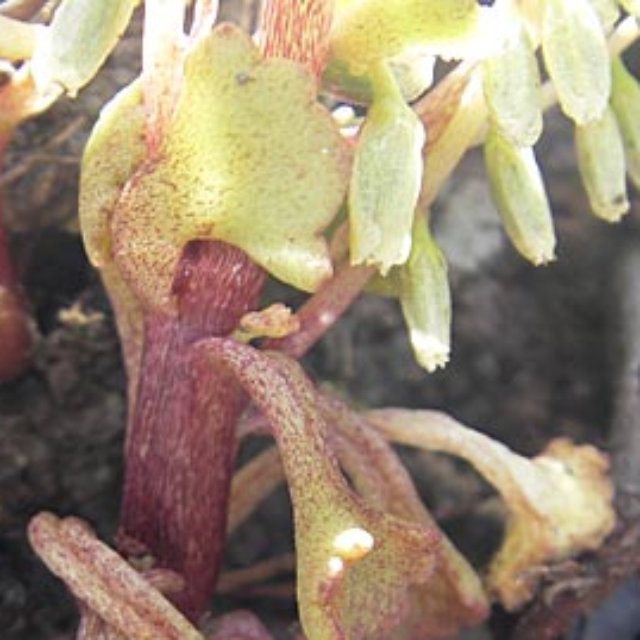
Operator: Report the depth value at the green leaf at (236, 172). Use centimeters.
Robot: Roughly 8.8 cm from the viewpoint.
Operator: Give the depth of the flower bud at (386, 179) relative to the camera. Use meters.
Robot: It's about 0.089 m away.
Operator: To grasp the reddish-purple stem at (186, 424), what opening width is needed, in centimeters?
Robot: Just about 0.5 cm.
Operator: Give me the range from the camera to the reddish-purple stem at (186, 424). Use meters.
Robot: It's roughly 0.096 m from the lens.
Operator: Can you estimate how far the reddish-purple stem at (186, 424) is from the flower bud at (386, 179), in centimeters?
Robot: Roughly 1.6 cm.
